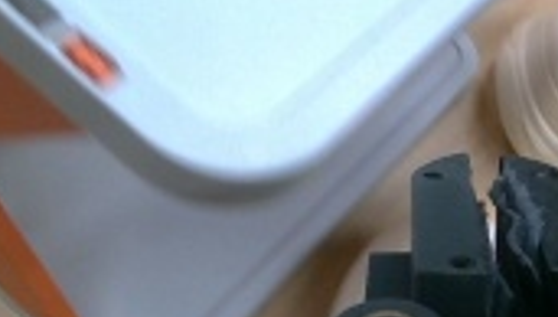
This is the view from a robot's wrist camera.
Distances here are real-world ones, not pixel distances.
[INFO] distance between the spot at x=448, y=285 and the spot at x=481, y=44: 33 cm
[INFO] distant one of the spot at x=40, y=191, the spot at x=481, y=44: the spot at x=481, y=44
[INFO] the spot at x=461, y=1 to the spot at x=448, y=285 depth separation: 7 cm
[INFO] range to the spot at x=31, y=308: 25 cm
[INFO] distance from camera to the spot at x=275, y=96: 12 cm
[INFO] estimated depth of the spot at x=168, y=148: 11 cm
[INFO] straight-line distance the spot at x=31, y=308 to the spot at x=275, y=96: 16 cm
